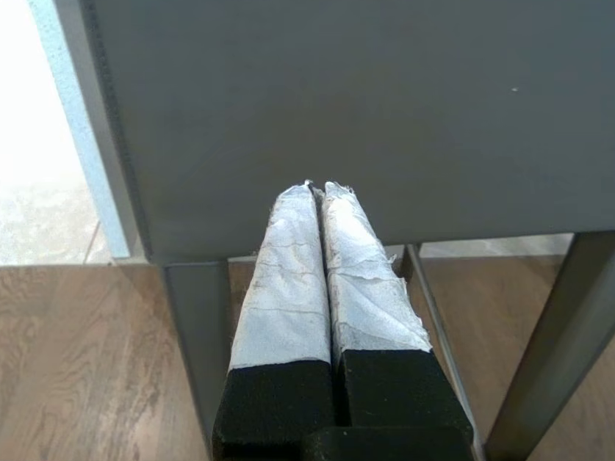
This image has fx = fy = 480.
From the camera's viewpoint, the farther of point 393,222 and point 45,354 is point 45,354.
Between point 543,324 and point 542,276, the distance is 0.640 m.
The z-distance from the camera to point 341,125 is 0.247 m.
The camera's distance to point 243,86 comes out to 0.225 m.
Point 428,6 lies at roughly 0.213 m from the camera.
The camera's distance to point 542,276 comes out to 1.057 m.
Going straight from point 45,354 to point 393,222 covers 0.801 m.
